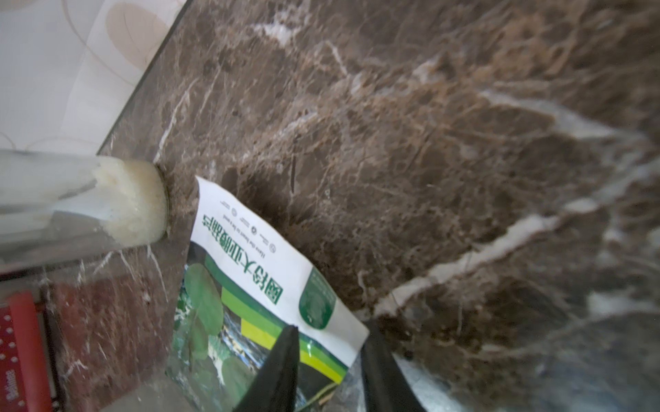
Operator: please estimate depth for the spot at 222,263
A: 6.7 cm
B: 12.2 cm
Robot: B
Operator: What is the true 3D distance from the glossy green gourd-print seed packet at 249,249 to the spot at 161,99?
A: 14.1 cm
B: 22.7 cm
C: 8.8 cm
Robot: A
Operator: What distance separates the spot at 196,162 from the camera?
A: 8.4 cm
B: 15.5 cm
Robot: B
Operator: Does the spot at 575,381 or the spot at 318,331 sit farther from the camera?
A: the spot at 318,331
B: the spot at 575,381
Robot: A
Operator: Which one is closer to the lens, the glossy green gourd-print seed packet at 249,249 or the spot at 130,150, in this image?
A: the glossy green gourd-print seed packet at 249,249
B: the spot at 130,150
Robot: A
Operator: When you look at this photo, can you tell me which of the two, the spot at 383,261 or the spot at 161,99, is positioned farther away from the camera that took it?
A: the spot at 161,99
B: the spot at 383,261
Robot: A
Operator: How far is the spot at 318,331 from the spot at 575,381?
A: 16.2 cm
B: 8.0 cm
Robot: B
